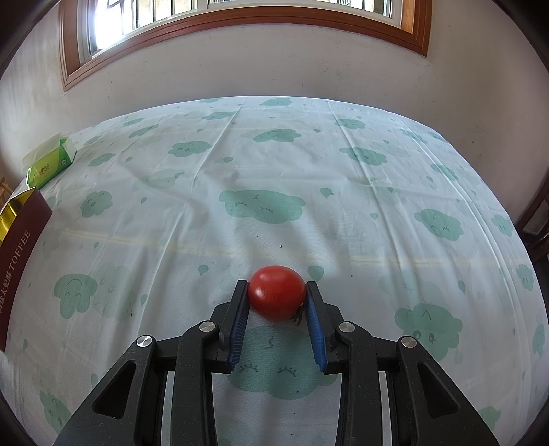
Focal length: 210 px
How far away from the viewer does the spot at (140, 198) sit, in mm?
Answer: 185 mm
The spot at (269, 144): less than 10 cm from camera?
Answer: no
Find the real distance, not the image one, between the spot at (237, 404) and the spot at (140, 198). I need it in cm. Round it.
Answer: 20 cm
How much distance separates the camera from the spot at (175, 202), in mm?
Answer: 180 mm
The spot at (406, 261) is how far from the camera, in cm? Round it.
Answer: 14 cm
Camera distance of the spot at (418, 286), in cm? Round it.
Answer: 13 cm
